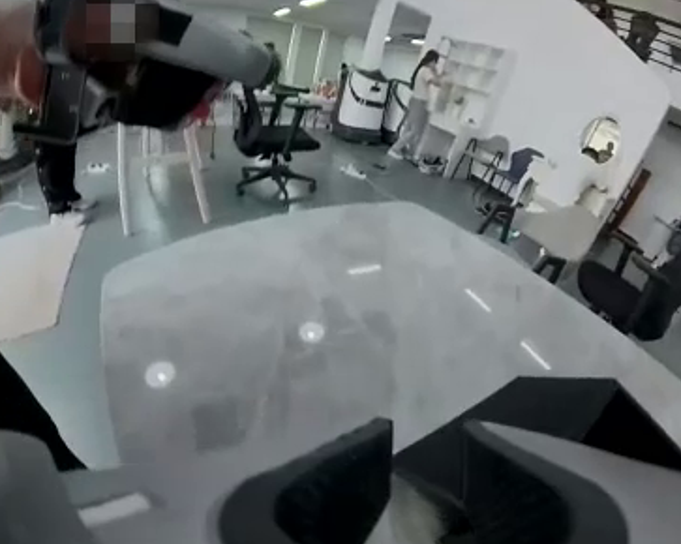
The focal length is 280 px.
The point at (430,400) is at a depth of 0.3 metres.
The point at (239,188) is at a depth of 2.2 metres.
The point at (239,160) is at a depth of 2.8 metres.
